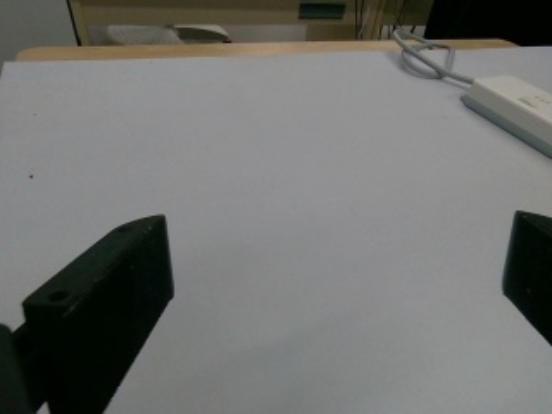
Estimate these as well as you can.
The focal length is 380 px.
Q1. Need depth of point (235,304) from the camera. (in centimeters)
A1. About 18.7cm

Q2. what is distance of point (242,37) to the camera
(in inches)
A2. About 74.1in

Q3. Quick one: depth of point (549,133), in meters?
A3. About 0.320m

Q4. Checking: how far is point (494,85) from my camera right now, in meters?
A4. About 0.368m

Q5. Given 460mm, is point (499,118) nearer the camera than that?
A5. Yes

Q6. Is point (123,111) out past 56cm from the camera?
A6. No

